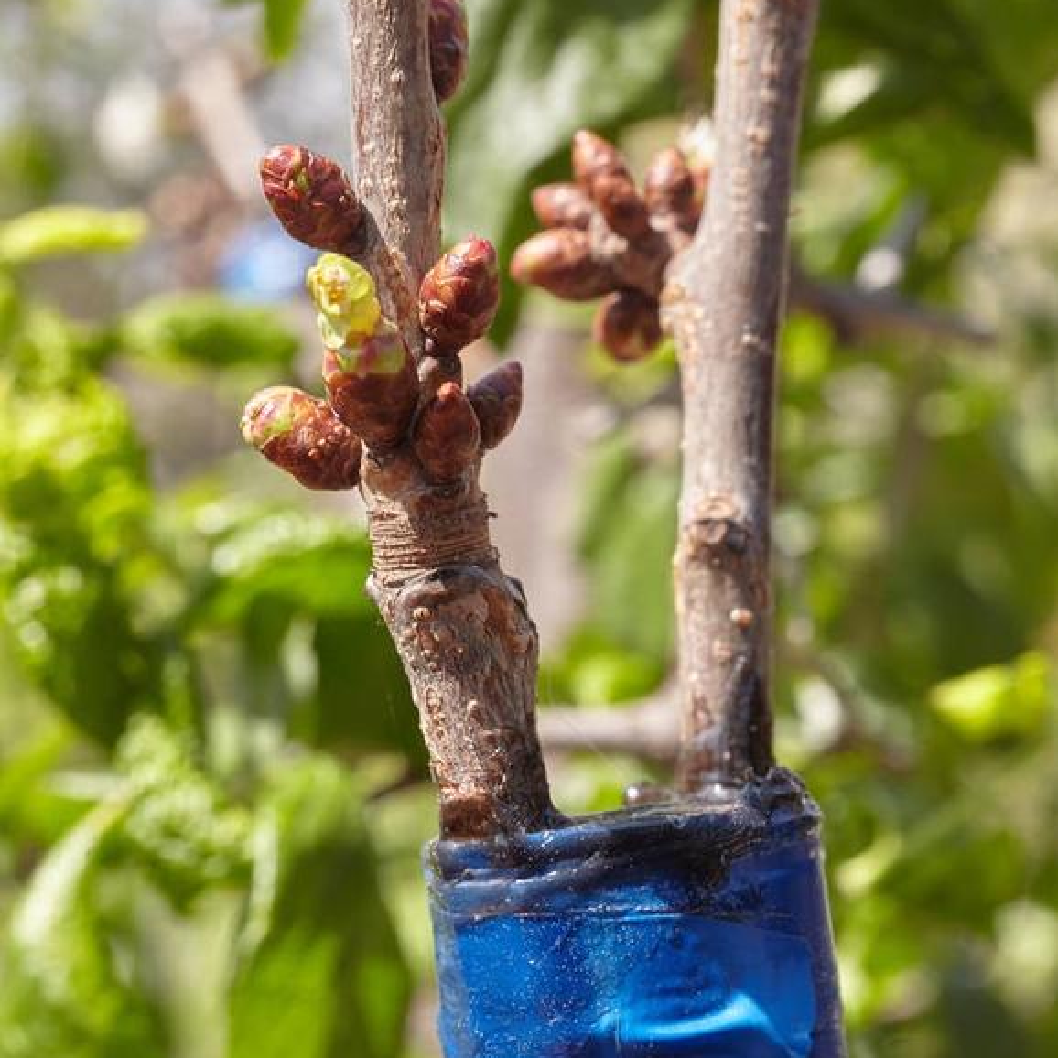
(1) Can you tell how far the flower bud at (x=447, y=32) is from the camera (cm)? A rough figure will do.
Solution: 27 centimeters
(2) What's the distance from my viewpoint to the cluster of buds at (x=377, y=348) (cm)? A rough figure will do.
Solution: 25 centimeters
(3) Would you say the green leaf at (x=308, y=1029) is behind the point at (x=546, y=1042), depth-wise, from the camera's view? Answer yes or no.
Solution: yes
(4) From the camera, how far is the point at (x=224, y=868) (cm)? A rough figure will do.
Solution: 38 centimeters
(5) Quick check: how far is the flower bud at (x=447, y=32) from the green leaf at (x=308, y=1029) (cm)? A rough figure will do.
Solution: 13 centimeters
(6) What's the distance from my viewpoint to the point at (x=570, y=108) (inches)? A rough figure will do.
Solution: 14 inches
